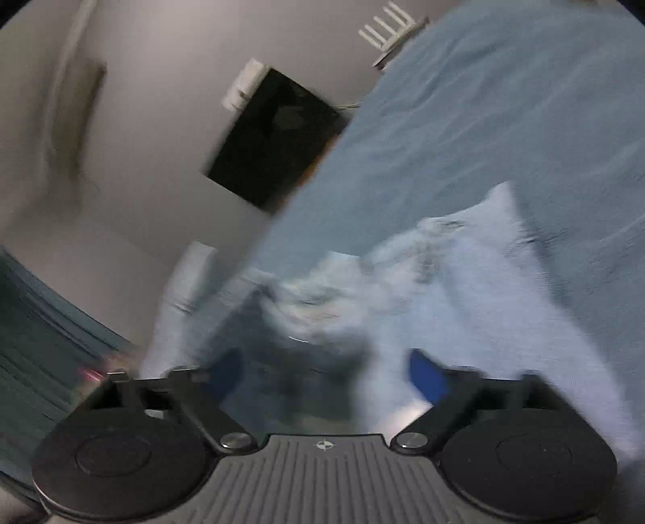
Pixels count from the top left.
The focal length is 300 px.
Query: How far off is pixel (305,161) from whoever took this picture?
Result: 5.1 feet
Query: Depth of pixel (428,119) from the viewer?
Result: 1.4 feet
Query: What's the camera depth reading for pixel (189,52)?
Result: 4.0 feet
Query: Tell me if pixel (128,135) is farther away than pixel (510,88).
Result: yep
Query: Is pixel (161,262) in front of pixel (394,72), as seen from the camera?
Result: nope
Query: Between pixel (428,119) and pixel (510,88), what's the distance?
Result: 0.6 feet
